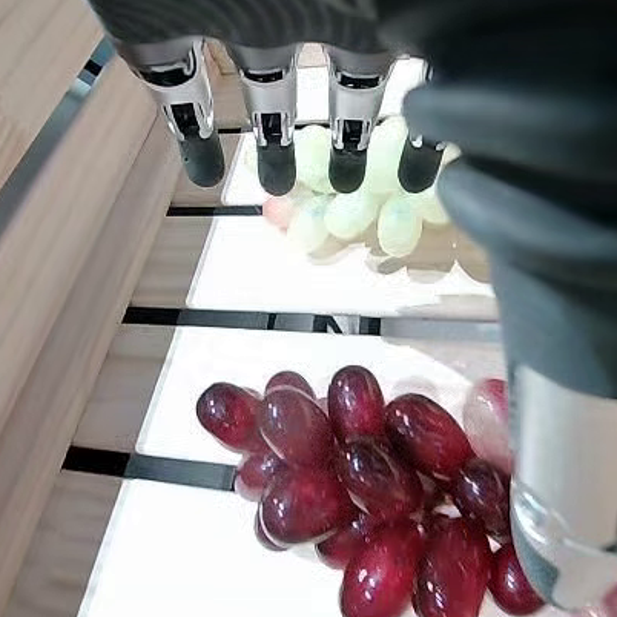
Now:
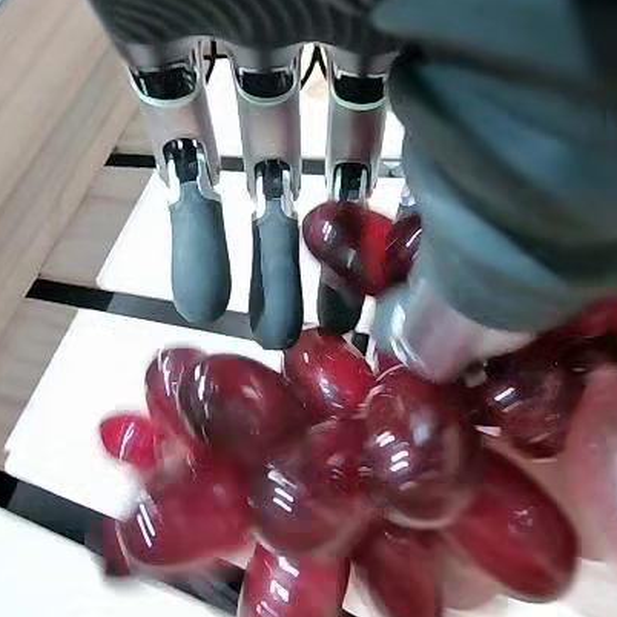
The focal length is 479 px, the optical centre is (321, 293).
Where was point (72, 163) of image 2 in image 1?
[90, 320]
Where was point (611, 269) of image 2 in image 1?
on the gripper
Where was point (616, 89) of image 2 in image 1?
on the gripper
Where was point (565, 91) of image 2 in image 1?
on the gripper
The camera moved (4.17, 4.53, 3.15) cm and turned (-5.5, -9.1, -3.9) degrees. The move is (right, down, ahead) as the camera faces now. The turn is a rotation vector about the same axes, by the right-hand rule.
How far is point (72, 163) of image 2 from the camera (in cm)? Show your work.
In image 1: (90, 320)
Lens distortion: small
With the camera's turn undone = (90, 320) rotated by (5.5, 9.1, 3.9) degrees = (178, 261)
Shift in x = 178 - 72 = 106 px
Pixels from centre = 178 - 321 = -143 px
Depth = (focal length * move right - pixels from centre * move ahead) / shift = (479 * 4.17 - (-143) * 3.15) / 106 = (1997.43 - (-450.45)) / 106 = 2447.88 / 106 = 23.1 cm
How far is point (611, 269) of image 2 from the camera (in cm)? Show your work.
In image 1: it moves with the camera, so can't triangulate
Depth: about 6.6 cm
